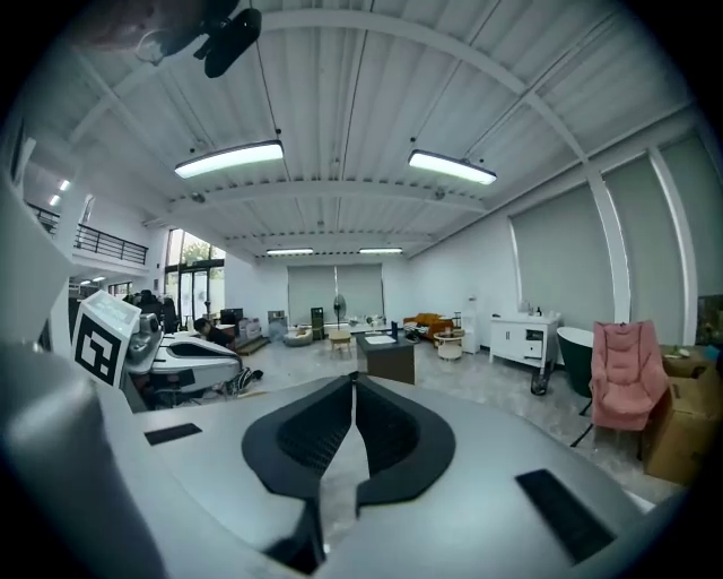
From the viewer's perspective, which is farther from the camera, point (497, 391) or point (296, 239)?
point (296, 239)

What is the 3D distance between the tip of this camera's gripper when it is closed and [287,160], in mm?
2346

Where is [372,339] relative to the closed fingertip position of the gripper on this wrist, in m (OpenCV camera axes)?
(0.139, 0.528, 1.873)

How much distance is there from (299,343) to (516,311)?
195.77 inches

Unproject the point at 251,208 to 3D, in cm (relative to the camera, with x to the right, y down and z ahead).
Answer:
(-190.0, -142.6, 249.2)

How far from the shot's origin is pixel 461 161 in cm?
138.6

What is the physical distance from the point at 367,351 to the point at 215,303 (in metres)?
6.431

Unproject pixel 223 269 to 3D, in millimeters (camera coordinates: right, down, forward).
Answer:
(-5092, -785, 5276)

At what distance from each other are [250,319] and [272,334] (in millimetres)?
855

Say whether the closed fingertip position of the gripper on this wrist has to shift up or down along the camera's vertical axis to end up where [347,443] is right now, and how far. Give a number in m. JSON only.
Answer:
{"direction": "down", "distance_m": 1.256}

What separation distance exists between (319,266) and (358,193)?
3.851 metres

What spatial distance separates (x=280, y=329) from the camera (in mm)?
5070

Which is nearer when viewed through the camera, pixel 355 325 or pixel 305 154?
pixel 305 154

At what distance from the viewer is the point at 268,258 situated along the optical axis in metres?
5.454

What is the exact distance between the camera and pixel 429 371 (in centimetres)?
251.3

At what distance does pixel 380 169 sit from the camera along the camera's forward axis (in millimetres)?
1917

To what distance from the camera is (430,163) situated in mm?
1406

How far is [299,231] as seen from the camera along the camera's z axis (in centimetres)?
374.1

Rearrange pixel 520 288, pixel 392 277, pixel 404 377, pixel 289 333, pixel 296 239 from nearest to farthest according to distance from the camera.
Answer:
pixel 404 377, pixel 520 288, pixel 296 239, pixel 289 333, pixel 392 277

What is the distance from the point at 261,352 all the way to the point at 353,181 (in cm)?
425.8

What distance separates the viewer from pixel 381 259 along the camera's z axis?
6.052 meters

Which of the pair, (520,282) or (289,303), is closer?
(520,282)

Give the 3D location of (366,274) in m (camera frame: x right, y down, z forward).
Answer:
(0.192, -0.586, 5.952)

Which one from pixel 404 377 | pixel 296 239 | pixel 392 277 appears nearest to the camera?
pixel 404 377

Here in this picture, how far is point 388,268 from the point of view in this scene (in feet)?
19.769

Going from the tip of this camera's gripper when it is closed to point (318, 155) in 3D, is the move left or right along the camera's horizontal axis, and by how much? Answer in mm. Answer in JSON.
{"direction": "left", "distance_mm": 486}

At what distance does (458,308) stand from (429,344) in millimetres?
1139
